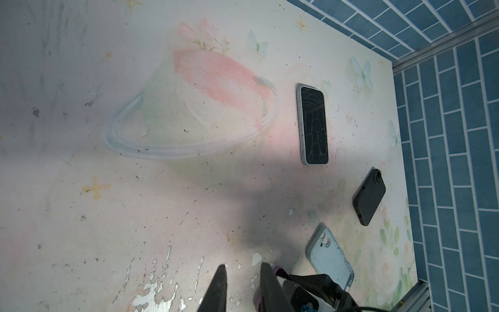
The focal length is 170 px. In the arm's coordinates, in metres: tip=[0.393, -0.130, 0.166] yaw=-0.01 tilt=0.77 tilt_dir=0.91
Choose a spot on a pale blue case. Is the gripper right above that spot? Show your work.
Pale blue case: at (328, 260)
Going straight down, the gripper lands at: (180, 226)
Gap right in the picture ≈ 0.299 m
Gap up in the picture ≈ -0.089 m
Picture right, in the arm's axes = (cos(yaw), sin(yaw)) = (cos(-0.01), sin(-0.01)) = (1.000, -0.010)
Picture up, in the arm's axes = (-sin(yaw), cos(yaw)) = (0.010, 1.000)
Move = gap right × picture right + gap up × picture up = 0.299 × (1.000, -0.010) + (-0.089) × (0.010, 1.000) = (0.298, -0.092) m
Goal = tip + move = (0.393, -0.130) + (0.298, -0.092) = (0.691, -0.222) m
Length of the move = √(0.298² + (-0.092)²) = 0.312 m
Lined up (within 0.02 m)? 0.312 ≥ 0.02, so no
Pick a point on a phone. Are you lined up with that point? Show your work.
Phone: at (314, 154)
Going straight down, the gripper lands at: (180, 226)
Gap right in the picture ≈ 0.257 m
Gap up in the picture ≈ 0.114 m
Picture right, in the arm's axes = (cos(yaw), sin(yaw)) = (cos(-0.01), sin(-0.01)) = (1.000, -0.010)
Picture up, in the arm's axes = (-sin(yaw), cos(yaw)) = (0.010, 1.000)
Move = gap right × picture right + gap up × picture up = 0.257 × (1.000, -0.010) + 0.114 × (0.010, 1.000) = (0.258, 0.111) m
Goal = tip + move = (0.393, -0.130) + (0.258, 0.111) = (0.651, -0.019) m
Length of the move = √(0.258² + 0.111²) = 0.281 m
Lined up (within 0.02 m)? 0.281 ≥ 0.02, so no
